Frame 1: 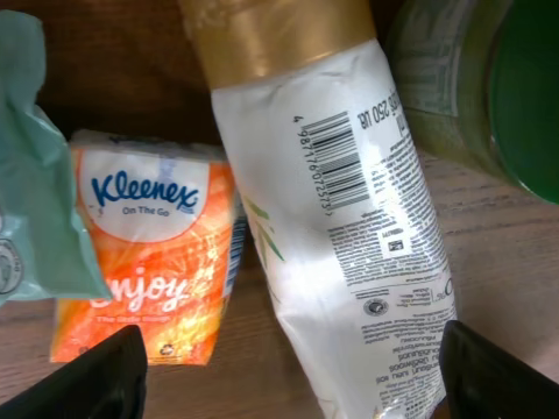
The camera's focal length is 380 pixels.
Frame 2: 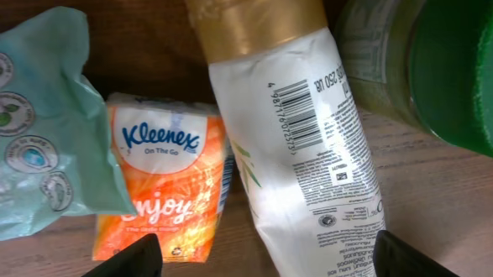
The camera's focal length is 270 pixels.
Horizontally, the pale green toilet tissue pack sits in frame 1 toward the left.
